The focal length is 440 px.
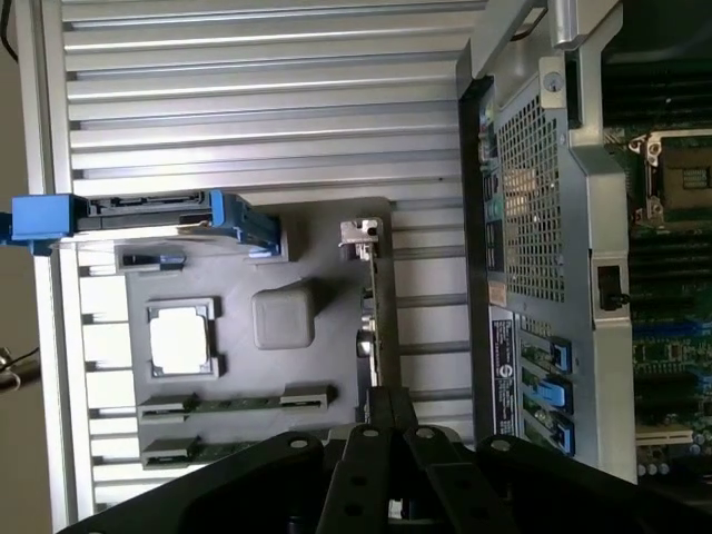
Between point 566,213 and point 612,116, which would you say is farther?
point 612,116

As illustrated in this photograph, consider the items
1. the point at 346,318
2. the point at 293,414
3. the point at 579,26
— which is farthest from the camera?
the point at 346,318

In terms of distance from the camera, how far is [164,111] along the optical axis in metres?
0.357

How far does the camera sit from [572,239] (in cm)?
20.4

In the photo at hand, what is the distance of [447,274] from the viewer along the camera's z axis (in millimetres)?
360

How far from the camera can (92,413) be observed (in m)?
0.364

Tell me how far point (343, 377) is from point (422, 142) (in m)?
0.202

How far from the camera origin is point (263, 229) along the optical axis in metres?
0.274

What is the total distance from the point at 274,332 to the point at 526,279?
0.154 meters

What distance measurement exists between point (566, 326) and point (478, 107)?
0.644 feet

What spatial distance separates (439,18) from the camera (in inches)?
13.91

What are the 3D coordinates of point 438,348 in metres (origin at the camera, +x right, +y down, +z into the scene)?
(0.069, 0.063, 0.360)

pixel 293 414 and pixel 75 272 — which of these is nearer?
pixel 293 414

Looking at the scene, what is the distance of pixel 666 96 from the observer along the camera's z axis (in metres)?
0.332

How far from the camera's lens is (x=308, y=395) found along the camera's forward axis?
334 mm

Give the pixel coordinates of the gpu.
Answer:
[383,323]

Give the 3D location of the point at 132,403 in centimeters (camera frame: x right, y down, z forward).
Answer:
(-18.4, 10.9, 36.0)

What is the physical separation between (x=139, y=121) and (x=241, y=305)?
17.4 centimetres
